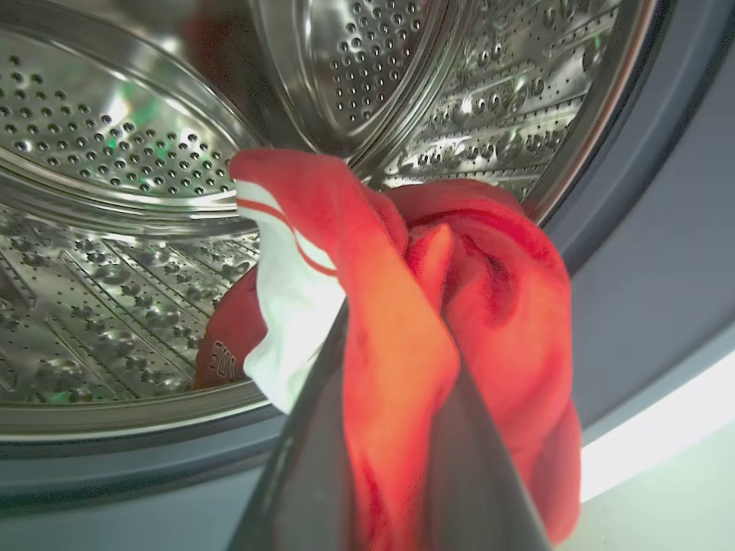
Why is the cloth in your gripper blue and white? The cloth isn't blue and white; it's red and white.
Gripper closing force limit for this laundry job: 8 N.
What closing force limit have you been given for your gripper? 8 N
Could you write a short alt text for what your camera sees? A gripper holds a bunched-up piece of fabric at the opening of a washing machine drum.
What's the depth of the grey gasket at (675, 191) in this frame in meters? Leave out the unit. 0.126
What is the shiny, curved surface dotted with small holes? It's the metal drum of a laundry machine.
